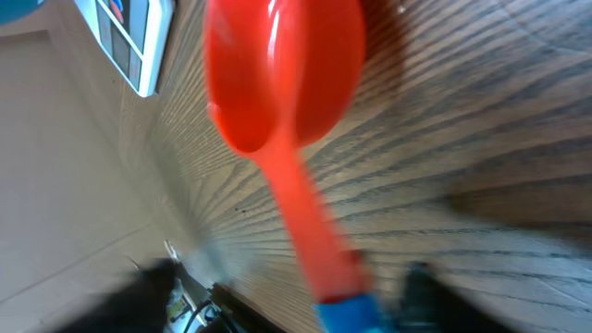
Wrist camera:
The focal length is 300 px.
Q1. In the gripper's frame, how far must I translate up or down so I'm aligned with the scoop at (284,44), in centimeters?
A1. The gripper should go 6.7 cm up.

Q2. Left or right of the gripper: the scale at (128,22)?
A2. I'd say left.

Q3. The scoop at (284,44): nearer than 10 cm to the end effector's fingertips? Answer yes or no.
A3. Yes

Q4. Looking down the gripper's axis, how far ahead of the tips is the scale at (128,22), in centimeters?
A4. I'd say 15.9 cm.

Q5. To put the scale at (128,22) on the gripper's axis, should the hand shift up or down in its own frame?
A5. You'd move up.

